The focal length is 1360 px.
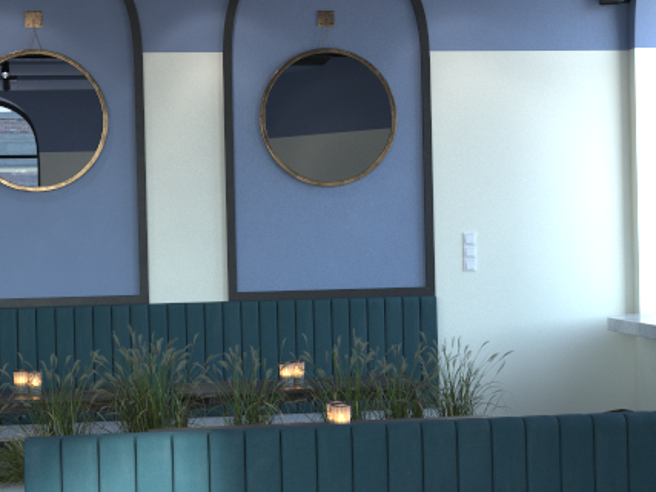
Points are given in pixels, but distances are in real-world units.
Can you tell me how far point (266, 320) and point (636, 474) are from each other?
168 inches

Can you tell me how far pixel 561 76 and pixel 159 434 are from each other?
5239 millimetres

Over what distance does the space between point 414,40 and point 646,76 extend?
1.49 m

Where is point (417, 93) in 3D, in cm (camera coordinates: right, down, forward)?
(56, -96, 854)

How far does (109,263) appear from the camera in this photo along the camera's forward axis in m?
8.28

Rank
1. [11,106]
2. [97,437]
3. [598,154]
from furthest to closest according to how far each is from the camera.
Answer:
[598,154] → [11,106] → [97,437]

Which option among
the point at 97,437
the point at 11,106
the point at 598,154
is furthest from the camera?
the point at 598,154

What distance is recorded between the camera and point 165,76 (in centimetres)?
832

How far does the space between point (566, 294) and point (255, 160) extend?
2.15 m

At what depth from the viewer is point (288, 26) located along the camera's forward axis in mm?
8427

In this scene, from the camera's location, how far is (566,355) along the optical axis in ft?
28.5

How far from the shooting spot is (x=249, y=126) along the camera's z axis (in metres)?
8.39

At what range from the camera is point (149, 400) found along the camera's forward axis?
6.22 meters

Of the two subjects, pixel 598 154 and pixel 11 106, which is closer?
pixel 11 106

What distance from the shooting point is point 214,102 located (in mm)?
8363

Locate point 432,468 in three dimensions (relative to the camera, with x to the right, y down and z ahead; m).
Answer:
(0.32, 0.69, 4.21)

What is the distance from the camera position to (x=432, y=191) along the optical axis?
853 cm

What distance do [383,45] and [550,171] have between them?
133 cm

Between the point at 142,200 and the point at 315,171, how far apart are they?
108cm

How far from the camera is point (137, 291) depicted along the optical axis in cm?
831

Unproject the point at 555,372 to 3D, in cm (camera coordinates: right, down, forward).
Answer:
(145, 81, 867)

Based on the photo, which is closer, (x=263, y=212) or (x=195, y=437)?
(x=195, y=437)

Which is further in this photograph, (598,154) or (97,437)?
(598,154)
